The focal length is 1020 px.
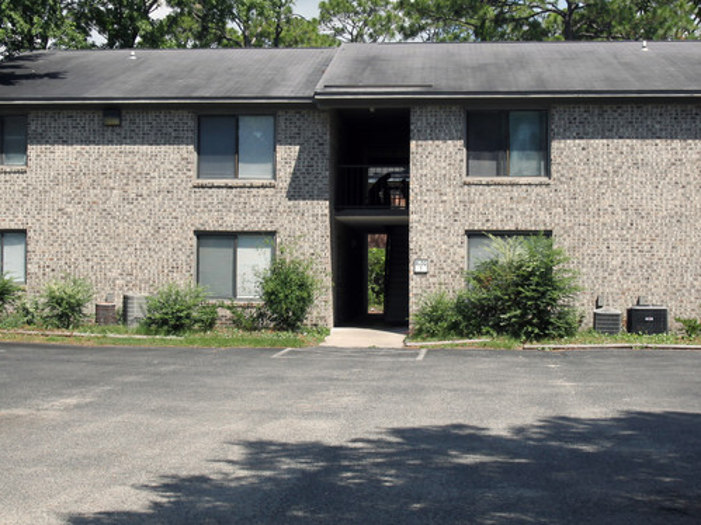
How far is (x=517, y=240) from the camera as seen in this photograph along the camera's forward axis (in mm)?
24123

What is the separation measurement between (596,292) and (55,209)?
44.8ft

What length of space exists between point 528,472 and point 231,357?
38.8ft

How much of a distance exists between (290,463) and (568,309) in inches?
604

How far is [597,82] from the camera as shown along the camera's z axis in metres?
24.7

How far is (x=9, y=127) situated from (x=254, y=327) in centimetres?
833

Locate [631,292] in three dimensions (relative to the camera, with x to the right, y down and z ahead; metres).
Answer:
(6.73, 0.72, 24.27)

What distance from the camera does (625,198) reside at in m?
24.3

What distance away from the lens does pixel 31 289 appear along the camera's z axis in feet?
86.4

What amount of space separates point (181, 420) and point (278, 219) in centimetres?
1384

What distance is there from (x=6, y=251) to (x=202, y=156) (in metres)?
5.67

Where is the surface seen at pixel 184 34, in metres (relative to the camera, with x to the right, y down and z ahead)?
(-6.70, -9.27, 41.38)

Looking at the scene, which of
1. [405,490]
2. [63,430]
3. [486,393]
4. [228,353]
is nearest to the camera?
[405,490]

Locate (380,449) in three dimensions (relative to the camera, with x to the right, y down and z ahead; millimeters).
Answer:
(300, 1854, 10250)

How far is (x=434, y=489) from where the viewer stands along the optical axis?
845cm

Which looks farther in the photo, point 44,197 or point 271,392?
point 44,197

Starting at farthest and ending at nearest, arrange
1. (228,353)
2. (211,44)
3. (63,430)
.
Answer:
(211,44) → (228,353) → (63,430)

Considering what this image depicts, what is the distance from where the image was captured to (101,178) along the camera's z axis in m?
26.1

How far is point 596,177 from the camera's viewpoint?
80.1 feet

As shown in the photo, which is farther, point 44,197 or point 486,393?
point 44,197

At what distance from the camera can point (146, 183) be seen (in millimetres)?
25922

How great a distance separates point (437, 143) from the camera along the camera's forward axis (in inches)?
976

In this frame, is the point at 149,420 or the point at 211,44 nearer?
the point at 149,420
